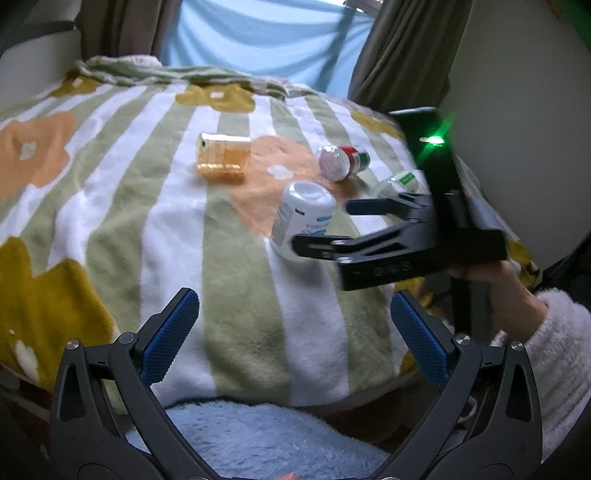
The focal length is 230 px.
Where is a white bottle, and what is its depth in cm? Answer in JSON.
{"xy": [306, 207], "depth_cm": 22.4}
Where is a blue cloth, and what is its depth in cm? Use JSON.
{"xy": [310, 42], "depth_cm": 94.4}
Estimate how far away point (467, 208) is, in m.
0.11
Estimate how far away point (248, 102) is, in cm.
58.3
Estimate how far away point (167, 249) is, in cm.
20.6
